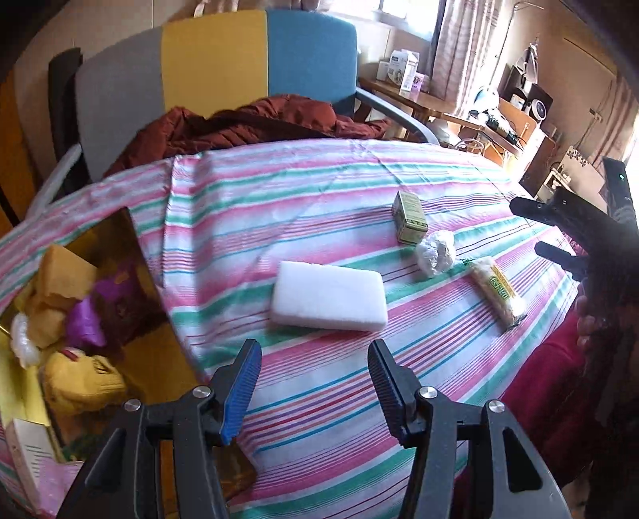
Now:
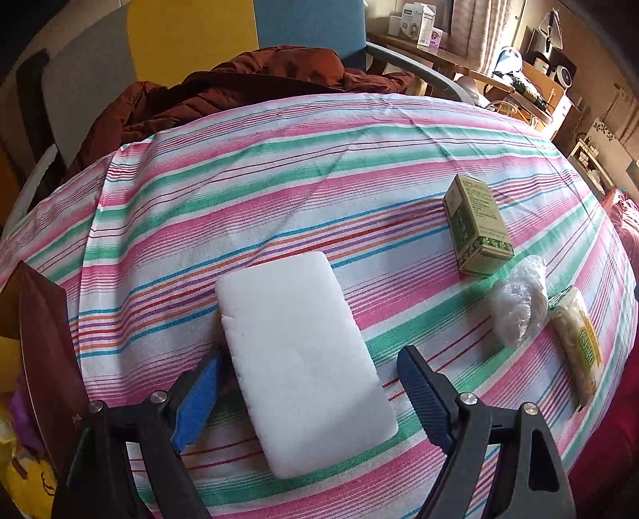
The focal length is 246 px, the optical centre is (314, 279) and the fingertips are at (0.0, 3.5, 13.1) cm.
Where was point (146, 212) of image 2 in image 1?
[215, 200]
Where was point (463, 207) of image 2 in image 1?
[399, 206]
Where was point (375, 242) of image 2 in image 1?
[350, 224]
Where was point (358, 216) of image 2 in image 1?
[341, 212]
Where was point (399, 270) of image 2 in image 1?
[362, 237]
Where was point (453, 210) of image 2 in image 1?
[396, 210]
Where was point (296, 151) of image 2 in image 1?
[306, 176]
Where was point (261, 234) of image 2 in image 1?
[290, 216]
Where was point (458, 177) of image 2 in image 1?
[399, 192]
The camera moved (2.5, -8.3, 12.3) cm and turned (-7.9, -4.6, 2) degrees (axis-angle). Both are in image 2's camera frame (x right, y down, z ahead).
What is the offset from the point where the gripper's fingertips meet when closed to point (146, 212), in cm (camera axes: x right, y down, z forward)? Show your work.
Match in image 1: (215, 200)
Lens distortion: too large to triangulate
Depth: about 15.6 cm
Right of the camera: about -13.2 cm
Down from the camera: about -5.2 cm
Offset = (right, down, depth) - fingertips = (-13.2, -5.2, 15.6) - (0.0, 3.5, 13.1) = (-13.2, -8.7, 2.5) cm
Is that point where the fingertips would close? no
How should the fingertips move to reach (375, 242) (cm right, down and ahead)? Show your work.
Match in image 1: (350, 224)
Lens distortion: small
Without the rotation = (350, 224) rotated by (7.9, 4.6, -2) degrees = (370, 184)
Disparity in y = 184 - 242 = -58 px
Pixels from centre = 184 - 279 = -95 px
Depth = (focal length * move down - pixels from centre * move ahead) / disparity = (246 * (-8.3) - (-95) * 12.3) / (-58) = (-2041.8 - (-1168.5)) / (-58) = -873.3 / (-58) = 15.1 cm
Right of the camera: about 3.9 cm
Down from the camera: about -2.3 cm
Offset = (right, down, depth) - fingertips = (3.9, -2.3, 15.1) - (0.0, 3.5, 13.1) = (3.9, -5.8, 2.0) cm
Is that point where the fingertips would close? no
